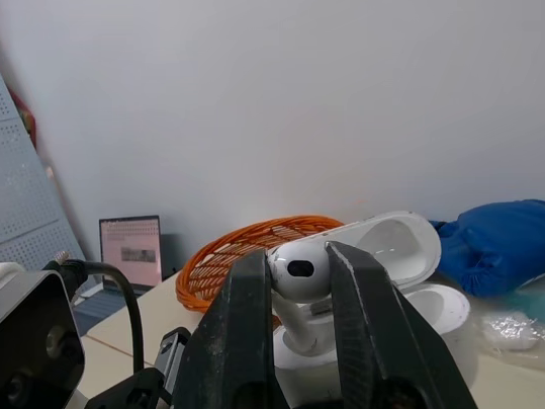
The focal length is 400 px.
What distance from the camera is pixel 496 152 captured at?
1.715 feet

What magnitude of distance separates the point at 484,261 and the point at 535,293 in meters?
0.06

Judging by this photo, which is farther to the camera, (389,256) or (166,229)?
(166,229)

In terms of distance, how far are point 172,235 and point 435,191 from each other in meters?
0.68

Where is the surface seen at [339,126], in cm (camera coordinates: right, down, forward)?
(10.7, -12.6, 64.5)

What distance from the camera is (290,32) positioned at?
2.098 feet

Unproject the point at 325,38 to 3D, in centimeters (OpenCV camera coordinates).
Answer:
(7.9, -25.1, 60.9)

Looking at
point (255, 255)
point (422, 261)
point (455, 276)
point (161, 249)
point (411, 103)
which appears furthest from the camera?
point (161, 249)

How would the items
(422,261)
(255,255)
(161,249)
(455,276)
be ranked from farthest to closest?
(161,249) → (455,276) → (422,261) → (255,255)

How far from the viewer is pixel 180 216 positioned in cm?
97.7

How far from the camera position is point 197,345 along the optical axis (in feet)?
0.22

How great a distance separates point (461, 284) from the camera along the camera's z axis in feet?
1.42

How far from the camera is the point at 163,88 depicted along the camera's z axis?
33.56 inches

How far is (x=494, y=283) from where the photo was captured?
0.40m

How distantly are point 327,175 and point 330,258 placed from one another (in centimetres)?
60.1

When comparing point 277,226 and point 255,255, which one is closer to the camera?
point 255,255

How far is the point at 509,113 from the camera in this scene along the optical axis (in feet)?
1.64

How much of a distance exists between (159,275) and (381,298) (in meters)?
0.99

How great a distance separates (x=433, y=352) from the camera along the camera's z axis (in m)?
0.06

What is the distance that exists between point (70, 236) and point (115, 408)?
1.42 m

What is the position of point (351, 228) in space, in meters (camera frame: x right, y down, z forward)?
(0.024, 0.007, 0.121)

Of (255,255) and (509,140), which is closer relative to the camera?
(255,255)

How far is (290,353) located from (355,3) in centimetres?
56.5
